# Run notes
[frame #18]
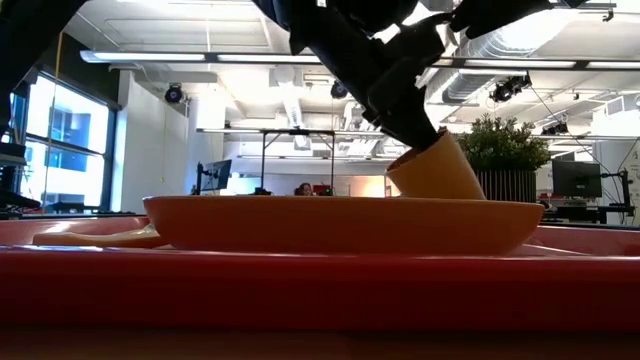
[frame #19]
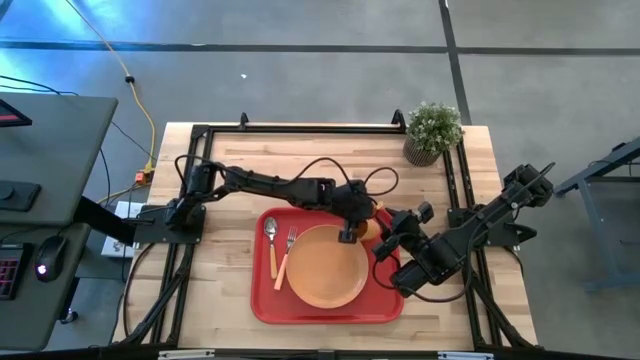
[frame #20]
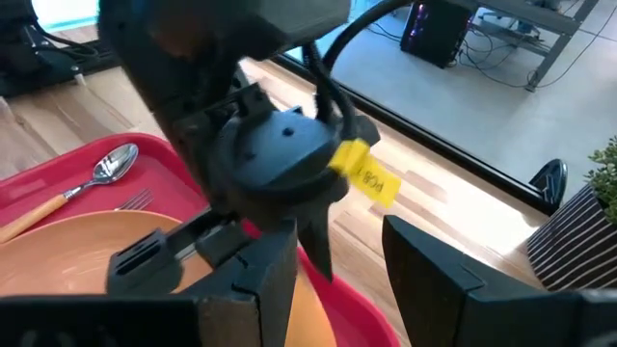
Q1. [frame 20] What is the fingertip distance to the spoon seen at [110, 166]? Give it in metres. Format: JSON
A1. {"result_m": 0.395}

